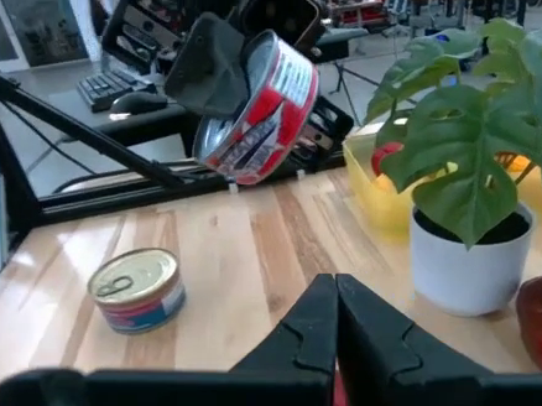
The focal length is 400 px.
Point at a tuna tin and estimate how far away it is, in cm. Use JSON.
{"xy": [135, 286], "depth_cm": 37.6}
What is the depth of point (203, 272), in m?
0.45
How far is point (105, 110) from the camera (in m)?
0.91
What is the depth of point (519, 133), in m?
0.22
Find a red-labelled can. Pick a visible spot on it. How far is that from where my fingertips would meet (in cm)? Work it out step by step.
Where the fingertips would meet: at (334, 289), depth ~ 10.9 cm
Red-labelled can: at (244, 145), depth ~ 21.3 cm
Forward = object depth - fingertip depth = 21.3 - 10.9 = 10.4 cm
Right of the fingertips ~ -3.8 cm
Down from the fingertips ~ -5.8 cm
Total distance = sqrt(forward**2 + right**2 + down**2) = sqrt(10.4**2 + (-3.8)**2 + (-5.8)**2) = 12.5 cm
